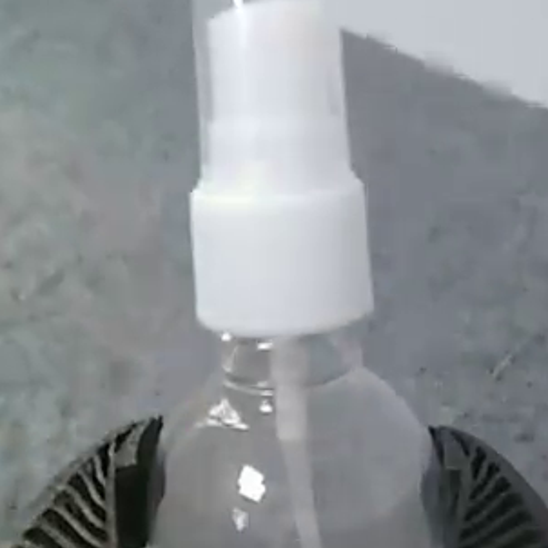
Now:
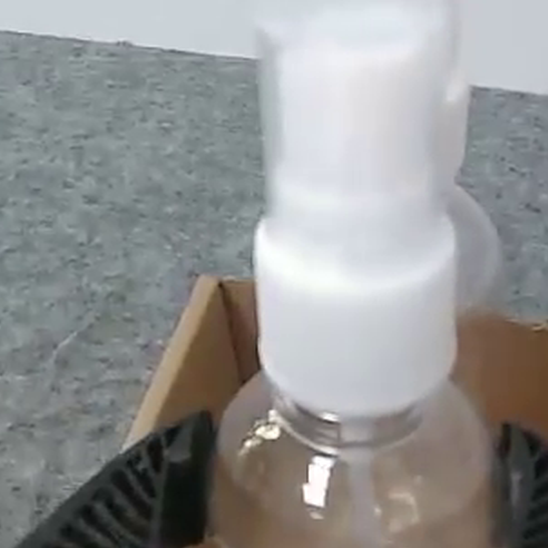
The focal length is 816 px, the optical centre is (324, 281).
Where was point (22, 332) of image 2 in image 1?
[464, 346]
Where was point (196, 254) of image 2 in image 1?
out of view
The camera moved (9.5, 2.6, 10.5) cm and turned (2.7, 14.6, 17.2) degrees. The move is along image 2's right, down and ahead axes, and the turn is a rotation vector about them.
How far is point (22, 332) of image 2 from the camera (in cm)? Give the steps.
Match in image 1: (464, 346)
Lens distortion: small
Corrected for the turn = (464, 346) rotated by (-2.7, -14.6, -17.2) degrees = (276, 370)
Disparity in x = 276 − 22 = 254 px
Pixels from centre = 276 − 324 = -48 px
Depth = (focal length × move right − pixels from centre × move ahead) ÷ disparity = (816 × 9.5 − (-48) × 10.5) ÷ 254 = (7752 − (-504)) ÷ 254 = 8256 ÷ 254 = 32.5 cm
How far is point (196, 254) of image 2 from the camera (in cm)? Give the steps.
Match in image 1: out of view, so can't triangulate
Depth by eye ≈ 36.1 cm
